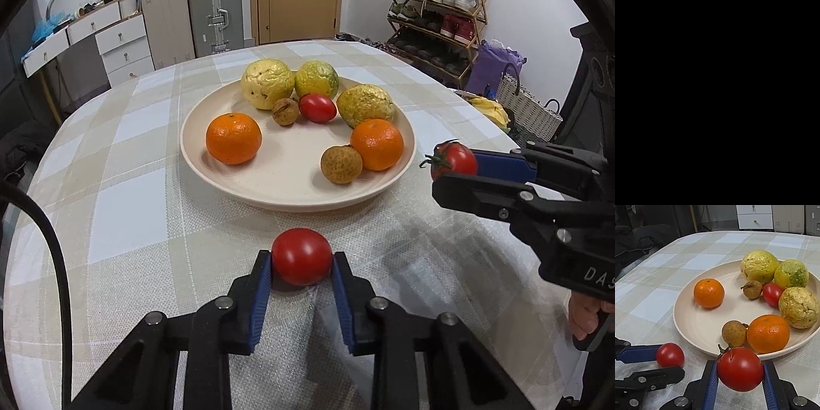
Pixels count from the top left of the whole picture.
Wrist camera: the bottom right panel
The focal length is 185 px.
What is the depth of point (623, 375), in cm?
18.7
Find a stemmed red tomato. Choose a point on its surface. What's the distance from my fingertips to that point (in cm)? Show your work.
Where the fingertips would meet: pixel (740, 373), depth: about 12.9 cm
Stemmed red tomato: pixel (740, 369), depth: about 10.7 cm
Forward = object depth - fingertip depth = 10.7 - 12.9 = -2.2 cm
Right of the fingertips: about 0.0 cm
Down from the fingertips: about -0.8 cm
Distance = sqrt(forward^2 + right^2 + down^2) = sqrt((-2.2)^2 + 0.0^2 + (-0.8)^2) = 2.3 cm
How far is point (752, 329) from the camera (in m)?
0.18
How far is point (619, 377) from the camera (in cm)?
18.5
